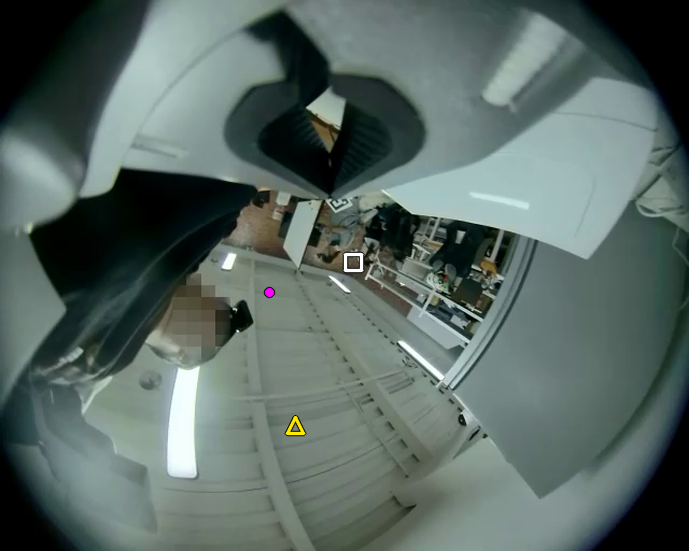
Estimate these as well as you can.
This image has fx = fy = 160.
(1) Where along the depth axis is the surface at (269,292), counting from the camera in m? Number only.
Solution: 3.55
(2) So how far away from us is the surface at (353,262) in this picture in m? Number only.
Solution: 4.83
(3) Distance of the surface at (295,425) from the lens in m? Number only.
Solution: 1.21
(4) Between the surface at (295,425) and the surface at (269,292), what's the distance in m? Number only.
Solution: 2.84
